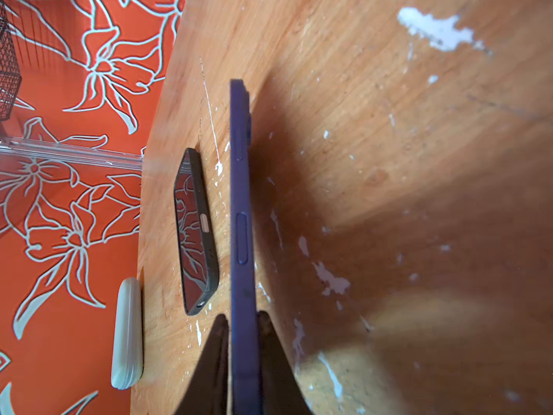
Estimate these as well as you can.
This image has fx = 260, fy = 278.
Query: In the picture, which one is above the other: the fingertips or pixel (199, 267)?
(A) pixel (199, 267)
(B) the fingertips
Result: A
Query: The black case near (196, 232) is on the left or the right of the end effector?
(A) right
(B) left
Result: B
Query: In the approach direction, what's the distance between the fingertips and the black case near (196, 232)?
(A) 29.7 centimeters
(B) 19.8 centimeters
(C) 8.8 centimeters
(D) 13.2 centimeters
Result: D
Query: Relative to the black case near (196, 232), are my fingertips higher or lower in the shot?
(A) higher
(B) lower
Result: B
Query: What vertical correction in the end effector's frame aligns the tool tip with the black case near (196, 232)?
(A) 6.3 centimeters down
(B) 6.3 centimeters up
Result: A
